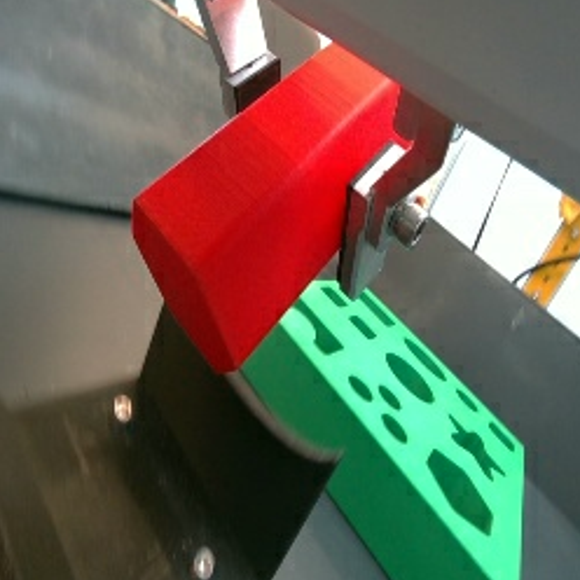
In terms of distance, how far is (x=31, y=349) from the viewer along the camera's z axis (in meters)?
0.204

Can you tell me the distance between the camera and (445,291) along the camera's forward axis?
535 millimetres

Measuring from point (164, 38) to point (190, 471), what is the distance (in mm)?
401

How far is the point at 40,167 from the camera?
0.986ft

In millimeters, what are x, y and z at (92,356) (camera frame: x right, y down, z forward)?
(-123, 31, 224)

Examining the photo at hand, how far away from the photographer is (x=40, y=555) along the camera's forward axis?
4.87 inches

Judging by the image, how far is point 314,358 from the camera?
26.3 centimetres

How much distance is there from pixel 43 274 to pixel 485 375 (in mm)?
515

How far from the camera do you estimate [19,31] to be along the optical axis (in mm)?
303

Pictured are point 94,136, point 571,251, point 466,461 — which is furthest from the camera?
point 571,251

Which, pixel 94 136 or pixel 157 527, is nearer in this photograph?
pixel 157 527

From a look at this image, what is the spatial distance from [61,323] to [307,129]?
196mm

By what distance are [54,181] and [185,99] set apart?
0.638 feet

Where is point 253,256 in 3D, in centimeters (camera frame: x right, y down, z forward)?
(-1.0, -0.7, 10.5)

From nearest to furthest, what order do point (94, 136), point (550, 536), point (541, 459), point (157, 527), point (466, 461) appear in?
1. point (157, 527)
2. point (466, 461)
3. point (94, 136)
4. point (550, 536)
5. point (541, 459)

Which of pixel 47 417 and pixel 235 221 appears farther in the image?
pixel 47 417

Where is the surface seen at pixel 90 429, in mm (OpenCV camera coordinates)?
(-101, 53, 183)

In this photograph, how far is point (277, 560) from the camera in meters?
0.171

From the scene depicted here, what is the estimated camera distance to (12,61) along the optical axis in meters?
0.294

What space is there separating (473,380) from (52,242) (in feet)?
1.668

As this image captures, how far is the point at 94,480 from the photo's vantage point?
6.55 inches

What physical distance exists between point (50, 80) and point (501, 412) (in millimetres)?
584

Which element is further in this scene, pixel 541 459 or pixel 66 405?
pixel 541 459
